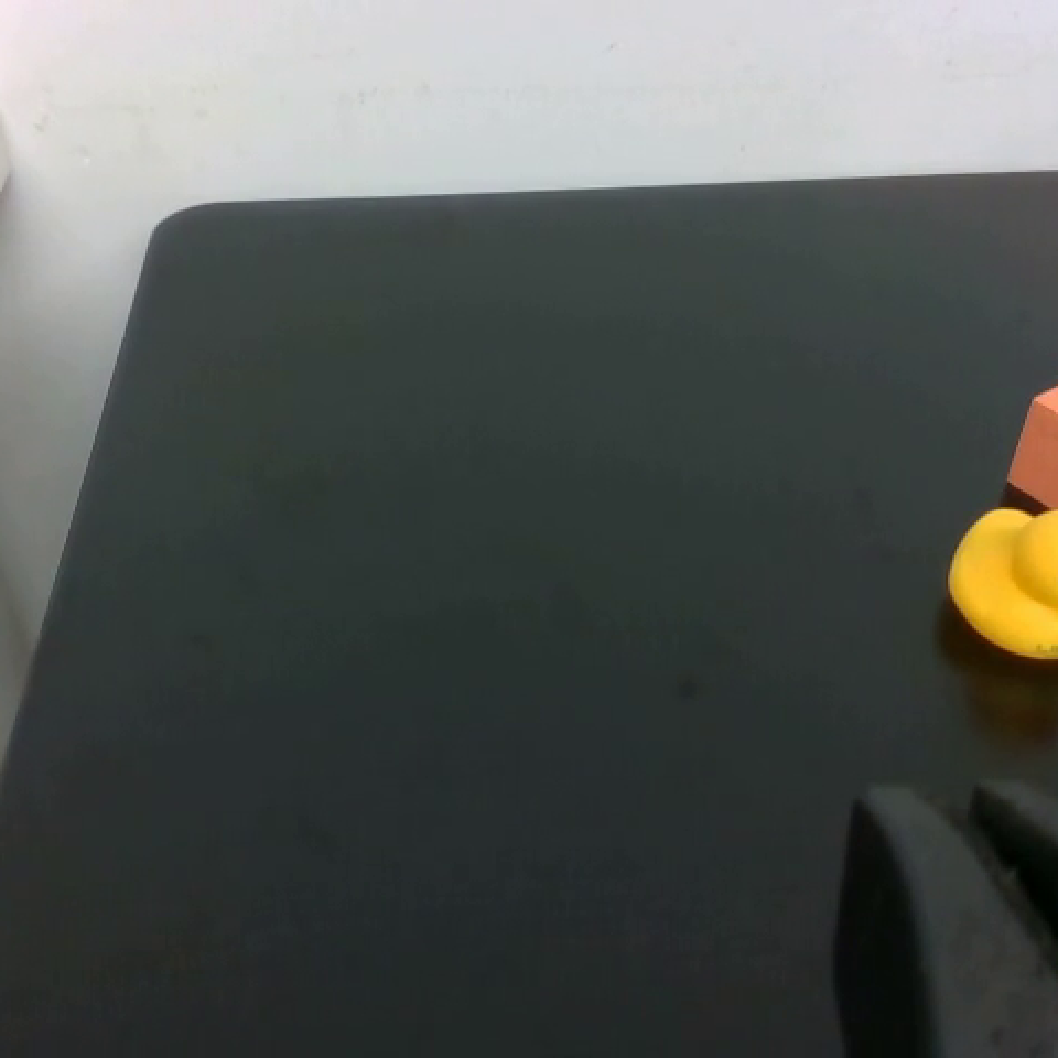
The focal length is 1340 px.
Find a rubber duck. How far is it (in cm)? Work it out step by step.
Pixel: (1041, 583)
Edges: (1033, 516), (1033, 657)
Size in the image = 657 - 516 = 141 px
True size: about 4.3 cm
Depth = focal length * true size / size in the image = 1340 * 4.3 / 141 = 40.9 cm
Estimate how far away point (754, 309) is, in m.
0.584
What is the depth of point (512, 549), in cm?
46.3
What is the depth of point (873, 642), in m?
0.428
